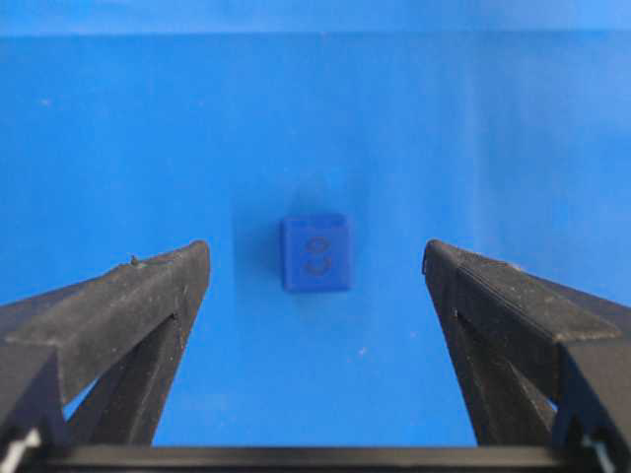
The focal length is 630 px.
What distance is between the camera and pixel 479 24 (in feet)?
1.195

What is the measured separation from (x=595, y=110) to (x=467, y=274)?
0.938ft

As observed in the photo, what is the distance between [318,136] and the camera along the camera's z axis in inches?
14.37

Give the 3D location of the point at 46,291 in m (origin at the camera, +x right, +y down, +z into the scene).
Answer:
(-0.150, 0.034, 0.364)

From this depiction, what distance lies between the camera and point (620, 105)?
1.209ft

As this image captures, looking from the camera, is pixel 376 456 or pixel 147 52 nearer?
pixel 376 456

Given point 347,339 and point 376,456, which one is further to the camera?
point 347,339

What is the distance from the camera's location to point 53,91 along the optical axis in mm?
359

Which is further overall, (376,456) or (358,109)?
(358,109)

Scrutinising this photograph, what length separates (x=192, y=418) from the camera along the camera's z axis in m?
0.370

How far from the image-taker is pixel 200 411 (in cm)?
37.0

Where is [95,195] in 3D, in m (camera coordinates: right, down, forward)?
(-0.121, -0.021, 0.362)

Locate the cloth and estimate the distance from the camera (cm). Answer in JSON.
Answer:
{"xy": [297, 118], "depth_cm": 36.4}

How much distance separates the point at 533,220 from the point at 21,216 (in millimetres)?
299

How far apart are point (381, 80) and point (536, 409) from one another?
0.270m

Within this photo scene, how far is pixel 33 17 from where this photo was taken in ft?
1.170

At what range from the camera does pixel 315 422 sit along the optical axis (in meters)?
0.373

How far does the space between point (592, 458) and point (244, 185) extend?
0.973 ft
